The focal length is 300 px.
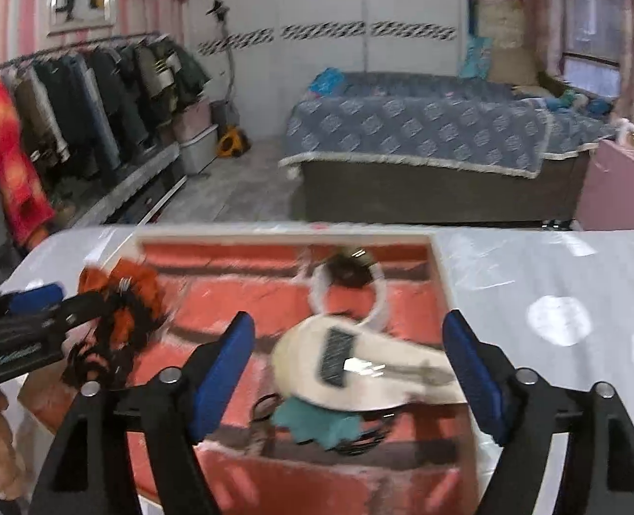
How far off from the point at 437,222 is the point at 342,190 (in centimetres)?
55.1

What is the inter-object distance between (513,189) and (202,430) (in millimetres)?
1709

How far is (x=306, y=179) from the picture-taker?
1446 mm

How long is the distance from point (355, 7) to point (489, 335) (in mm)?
3372

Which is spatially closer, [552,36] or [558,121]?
[558,121]

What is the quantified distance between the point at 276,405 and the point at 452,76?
3410mm

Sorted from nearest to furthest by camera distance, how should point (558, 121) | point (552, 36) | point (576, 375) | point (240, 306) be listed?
1. point (576, 375)
2. point (240, 306)
3. point (558, 121)
4. point (552, 36)

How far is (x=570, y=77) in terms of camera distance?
1.882 m

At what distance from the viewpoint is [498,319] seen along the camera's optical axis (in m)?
0.208

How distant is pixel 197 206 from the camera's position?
83.58 inches

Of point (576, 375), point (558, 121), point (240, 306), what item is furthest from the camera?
point (558, 121)

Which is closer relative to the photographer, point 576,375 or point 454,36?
point 576,375

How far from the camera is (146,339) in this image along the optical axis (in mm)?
217

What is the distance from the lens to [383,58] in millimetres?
2633

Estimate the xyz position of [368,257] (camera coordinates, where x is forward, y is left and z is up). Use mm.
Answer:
(231, -39, 0)

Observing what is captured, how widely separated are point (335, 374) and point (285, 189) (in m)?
2.123

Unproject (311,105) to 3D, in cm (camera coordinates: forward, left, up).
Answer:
(121.0, 3.6, 66.2)

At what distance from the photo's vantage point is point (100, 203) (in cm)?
144.2

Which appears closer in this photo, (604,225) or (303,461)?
(303,461)

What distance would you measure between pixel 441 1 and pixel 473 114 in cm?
229.9

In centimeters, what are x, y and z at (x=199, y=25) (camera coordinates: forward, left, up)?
(249.4, 143.2, 258.9)

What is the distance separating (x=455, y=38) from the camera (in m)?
2.338

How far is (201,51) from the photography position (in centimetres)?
270.0
